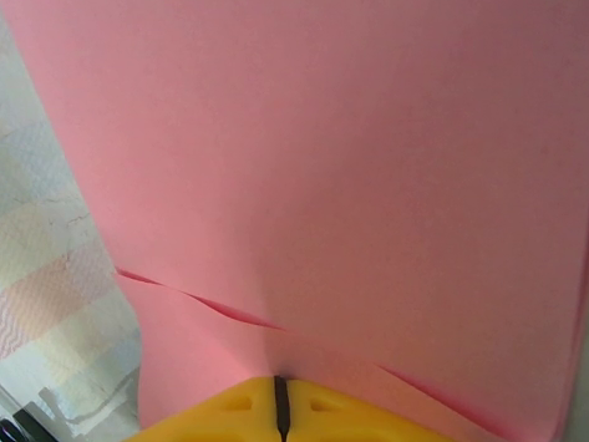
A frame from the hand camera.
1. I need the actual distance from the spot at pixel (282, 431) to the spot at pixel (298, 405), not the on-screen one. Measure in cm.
0.8 centimeters
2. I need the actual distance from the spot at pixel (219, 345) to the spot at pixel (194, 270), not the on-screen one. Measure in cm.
1.8 centimeters
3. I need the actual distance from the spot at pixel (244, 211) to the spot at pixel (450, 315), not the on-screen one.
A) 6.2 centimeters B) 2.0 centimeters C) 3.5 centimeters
C)
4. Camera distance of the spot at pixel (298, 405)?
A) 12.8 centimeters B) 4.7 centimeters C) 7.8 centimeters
C)
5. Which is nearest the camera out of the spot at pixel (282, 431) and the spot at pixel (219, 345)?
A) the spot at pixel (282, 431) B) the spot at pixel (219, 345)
A)
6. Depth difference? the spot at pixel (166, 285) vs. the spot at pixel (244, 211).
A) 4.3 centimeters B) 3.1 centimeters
B)
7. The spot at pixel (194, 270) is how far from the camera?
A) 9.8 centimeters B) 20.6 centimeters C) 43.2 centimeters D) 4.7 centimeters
A)
